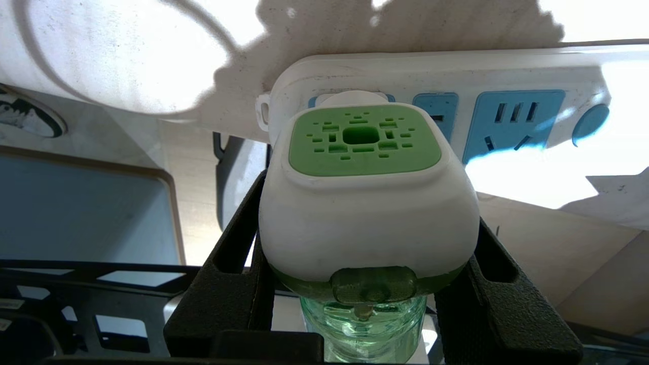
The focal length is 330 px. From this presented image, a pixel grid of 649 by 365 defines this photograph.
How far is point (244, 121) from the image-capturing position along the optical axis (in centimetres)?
16.8

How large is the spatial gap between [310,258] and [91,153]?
1.35 meters

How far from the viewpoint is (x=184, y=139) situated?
1090mm

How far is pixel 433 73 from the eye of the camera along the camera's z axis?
13.3 cm

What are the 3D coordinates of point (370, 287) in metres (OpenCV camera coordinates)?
(0.011, 0.023, 0.076)

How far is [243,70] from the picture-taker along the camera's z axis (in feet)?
0.50

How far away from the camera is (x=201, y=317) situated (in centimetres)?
7.5

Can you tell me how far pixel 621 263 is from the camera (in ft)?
4.03

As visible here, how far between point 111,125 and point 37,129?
23.4 centimetres

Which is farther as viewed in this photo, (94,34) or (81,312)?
(81,312)

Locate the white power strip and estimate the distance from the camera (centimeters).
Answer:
[507, 70], 13.2 centimeters

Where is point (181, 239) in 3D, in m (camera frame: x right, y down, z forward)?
(-0.596, 0.221, 1.410)

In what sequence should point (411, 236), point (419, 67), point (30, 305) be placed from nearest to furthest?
point (411, 236) < point (419, 67) < point (30, 305)

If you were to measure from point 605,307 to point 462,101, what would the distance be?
1.64m

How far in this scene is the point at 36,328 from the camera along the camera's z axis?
13.10 inches

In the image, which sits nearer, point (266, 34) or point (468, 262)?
point (468, 262)

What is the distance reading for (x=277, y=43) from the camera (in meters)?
0.14

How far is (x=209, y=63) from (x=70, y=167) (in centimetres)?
128.2
